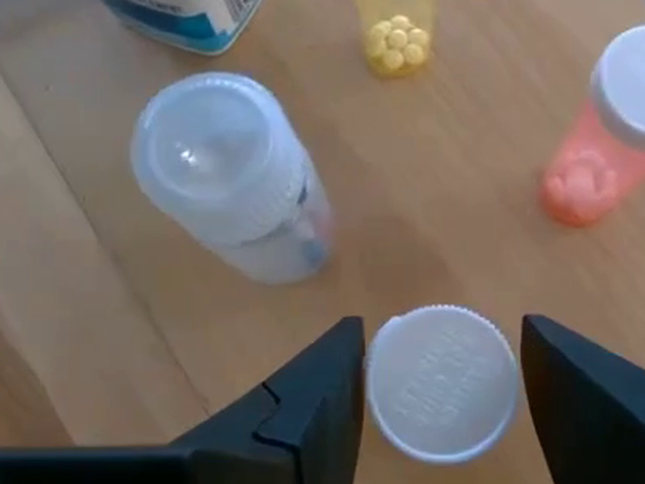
Could you work out the distance between the orange bottle at 437,384 and the white cap at 634,117? Use a full sentence. Measured point to point, the orange bottle at 437,384 and the white cap at 634,117 are 64 millimetres apart.
Estimate how far the point at 2,313 lies from the point at 155,70 in the physical scene. Use a full sentence. The point at 2,313 lies at a distance from the point at 155,70 of about 221 millimetres.
What depth does the camera see the orange bottle at 437,384 at? Use a full sentence. From the lens, the orange bottle at 437,384 is about 86 millimetres away.
How far back from the lens is the white cap at 634,117? Use a full sentence. In camera coordinates, the white cap at 634,117 has a depth of 94 millimetres.
camera to the point at 618,431 distance pls
Use a full sentence. The distance from the camera to the point at 618,431 comes out to 63 millimetres.
Is the point at 60,146 more than 87 millimetres from where the picture was taken? yes
Can you tell how far the point at 290,133 is from the camera? Use a full sentence. The range from the camera to the point at 290,133 is 112 millimetres.
